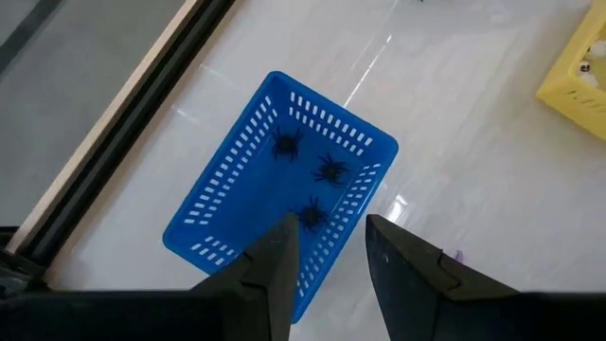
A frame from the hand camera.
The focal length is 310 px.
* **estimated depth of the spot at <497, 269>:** 27.0 centimeters.
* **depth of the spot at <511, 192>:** 27.9 centimeters.
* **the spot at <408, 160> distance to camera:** 28.2 centimeters.
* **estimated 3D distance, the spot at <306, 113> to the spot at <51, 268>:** 26.3 centimeters.
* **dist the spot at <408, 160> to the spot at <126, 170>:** 26.0 centimeters.
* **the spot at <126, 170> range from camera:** 28.1 centimeters.
